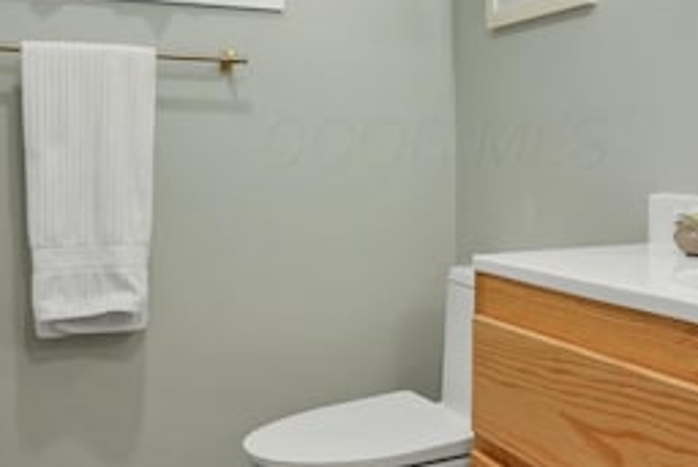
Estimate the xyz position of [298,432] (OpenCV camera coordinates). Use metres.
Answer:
(-0.10, 0.43, 1.91)

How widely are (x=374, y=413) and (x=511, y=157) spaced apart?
2.46ft

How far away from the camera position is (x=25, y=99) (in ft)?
6.50

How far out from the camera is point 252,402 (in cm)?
234

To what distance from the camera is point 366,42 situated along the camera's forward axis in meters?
2.35

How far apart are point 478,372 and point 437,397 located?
109cm

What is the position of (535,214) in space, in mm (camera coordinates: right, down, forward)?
(485, -52, 2125)

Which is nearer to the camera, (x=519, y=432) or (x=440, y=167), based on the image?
(x=519, y=432)

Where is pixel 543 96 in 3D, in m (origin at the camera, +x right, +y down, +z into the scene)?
(0.50, -0.35, 2.06)

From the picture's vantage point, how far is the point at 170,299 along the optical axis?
2241 millimetres

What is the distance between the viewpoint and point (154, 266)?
2217 mm

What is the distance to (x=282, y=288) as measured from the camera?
234 cm

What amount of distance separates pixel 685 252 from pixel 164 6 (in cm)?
141

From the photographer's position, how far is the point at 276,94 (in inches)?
89.6

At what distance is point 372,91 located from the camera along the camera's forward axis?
2.37m

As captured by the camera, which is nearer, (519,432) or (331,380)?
(519,432)

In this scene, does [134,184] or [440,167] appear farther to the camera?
[440,167]

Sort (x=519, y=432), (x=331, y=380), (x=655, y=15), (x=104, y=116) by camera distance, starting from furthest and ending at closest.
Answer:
(x=331, y=380) > (x=104, y=116) > (x=655, y=15) > (x=519, y=432)

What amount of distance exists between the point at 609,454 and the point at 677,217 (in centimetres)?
63

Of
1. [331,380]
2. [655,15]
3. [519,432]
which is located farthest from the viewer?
[331,380]

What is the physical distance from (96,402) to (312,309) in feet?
1.91

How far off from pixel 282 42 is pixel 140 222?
609 mm

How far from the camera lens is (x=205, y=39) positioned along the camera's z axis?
219 cm
